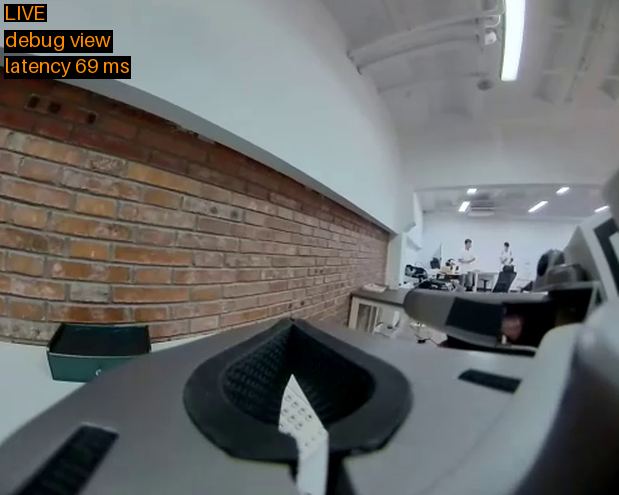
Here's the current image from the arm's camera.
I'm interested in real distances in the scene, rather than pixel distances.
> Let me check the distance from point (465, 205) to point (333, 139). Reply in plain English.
7.02 m or so.
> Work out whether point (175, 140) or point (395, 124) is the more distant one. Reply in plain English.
Probably point (395, 124).
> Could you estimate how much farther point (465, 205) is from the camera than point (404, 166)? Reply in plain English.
Roughly 2.79 m.
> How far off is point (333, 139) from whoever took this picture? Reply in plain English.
1.00 m from the camera.
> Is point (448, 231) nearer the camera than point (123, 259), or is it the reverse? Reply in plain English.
Looks like point (123, 259).
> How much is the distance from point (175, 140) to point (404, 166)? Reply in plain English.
3.18 m or so.
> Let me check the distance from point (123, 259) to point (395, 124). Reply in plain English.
Around 3.64 m, point to point.
